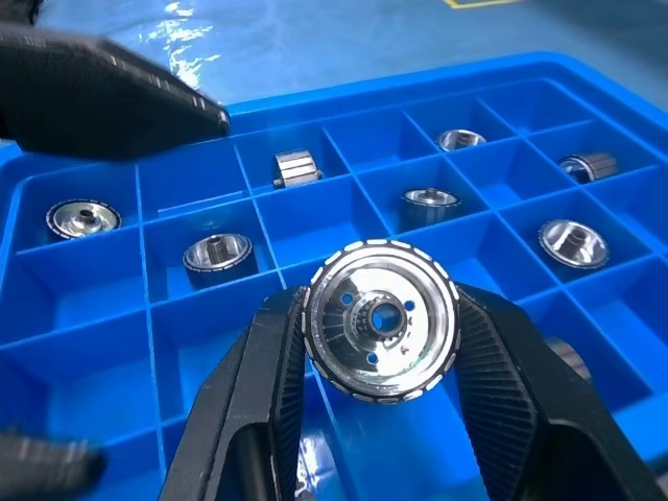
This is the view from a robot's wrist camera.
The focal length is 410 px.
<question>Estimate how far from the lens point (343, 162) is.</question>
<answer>approximately 226 millimetres</answer>
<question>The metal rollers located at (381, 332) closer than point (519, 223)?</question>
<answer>yes</answer>
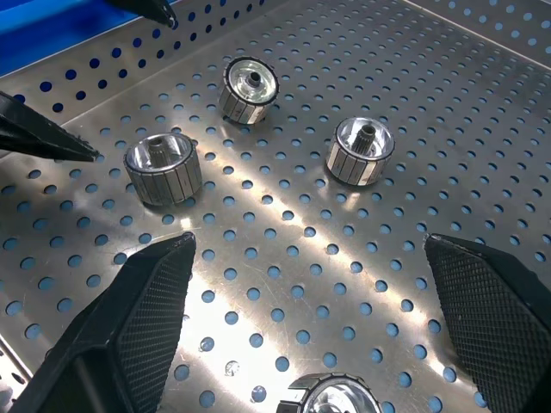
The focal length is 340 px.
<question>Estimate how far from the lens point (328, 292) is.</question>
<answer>approximately 177 millimetres</answer>
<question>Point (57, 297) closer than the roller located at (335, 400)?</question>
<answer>no</answer>
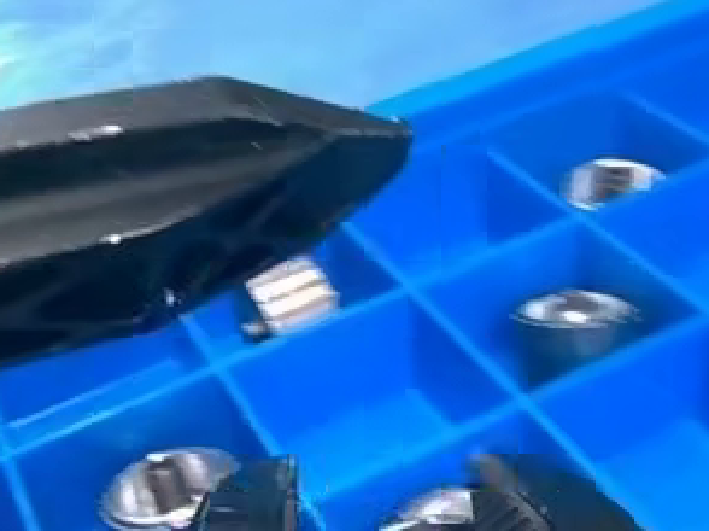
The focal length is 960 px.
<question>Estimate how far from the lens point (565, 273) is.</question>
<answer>approximately 267 millimetres</answer>
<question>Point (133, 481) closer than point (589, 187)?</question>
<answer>yes</answer>
